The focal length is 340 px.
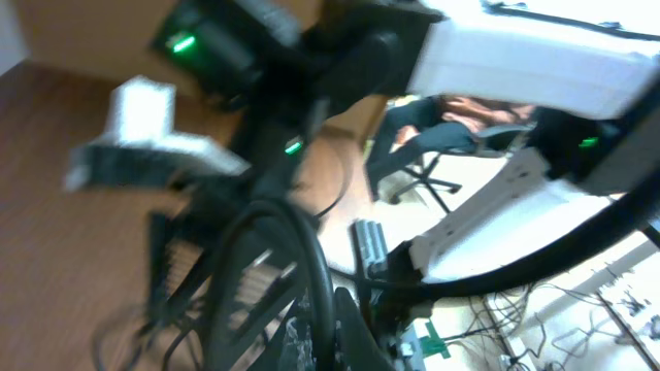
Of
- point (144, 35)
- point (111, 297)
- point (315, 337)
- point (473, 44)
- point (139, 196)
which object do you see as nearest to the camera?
point (315, 337)

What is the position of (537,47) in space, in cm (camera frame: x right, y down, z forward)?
(14.0, -9.3, 22.4)

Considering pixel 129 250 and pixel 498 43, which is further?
pixel 129 250

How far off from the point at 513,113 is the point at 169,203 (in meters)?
1.731

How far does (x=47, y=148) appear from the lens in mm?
593

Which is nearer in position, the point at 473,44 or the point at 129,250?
the point at 473,44

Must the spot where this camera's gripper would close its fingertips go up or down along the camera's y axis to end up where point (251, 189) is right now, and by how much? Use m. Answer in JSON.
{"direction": "up", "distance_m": 0.032}

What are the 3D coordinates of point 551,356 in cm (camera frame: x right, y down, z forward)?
(91.8, 70.7, 137.9)

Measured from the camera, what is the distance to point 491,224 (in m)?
0.363

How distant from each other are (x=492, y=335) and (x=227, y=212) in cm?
182.2

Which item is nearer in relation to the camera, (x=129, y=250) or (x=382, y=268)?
(x=129, y=250)

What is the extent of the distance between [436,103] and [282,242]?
5.910ft

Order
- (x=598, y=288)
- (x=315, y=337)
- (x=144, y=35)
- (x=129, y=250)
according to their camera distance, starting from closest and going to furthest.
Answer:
(x=315, y=337) < (x=129, y=250) < (x=144, y=35) < (x=598, y=288)

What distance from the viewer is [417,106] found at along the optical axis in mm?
1876

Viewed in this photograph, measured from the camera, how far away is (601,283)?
1.237 meters

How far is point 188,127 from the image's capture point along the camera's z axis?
2.465ft

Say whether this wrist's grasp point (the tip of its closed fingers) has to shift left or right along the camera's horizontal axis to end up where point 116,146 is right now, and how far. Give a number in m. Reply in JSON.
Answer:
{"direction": "left", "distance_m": 0.101}

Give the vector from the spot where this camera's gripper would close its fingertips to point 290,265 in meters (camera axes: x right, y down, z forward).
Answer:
(-0.022, 0.012, 0.097)

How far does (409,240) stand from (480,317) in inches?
59.27

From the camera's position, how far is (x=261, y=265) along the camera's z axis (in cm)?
18.8

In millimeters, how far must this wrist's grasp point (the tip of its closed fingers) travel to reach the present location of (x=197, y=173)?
139

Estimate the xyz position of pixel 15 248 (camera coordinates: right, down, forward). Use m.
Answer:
(-0.437, 0.087, 0.461)

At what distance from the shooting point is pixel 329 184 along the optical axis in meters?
0.763

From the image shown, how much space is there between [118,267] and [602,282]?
60.61 inches

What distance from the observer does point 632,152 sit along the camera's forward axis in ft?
0.884

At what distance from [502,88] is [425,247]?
0.784 ft

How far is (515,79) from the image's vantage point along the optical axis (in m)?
0.239
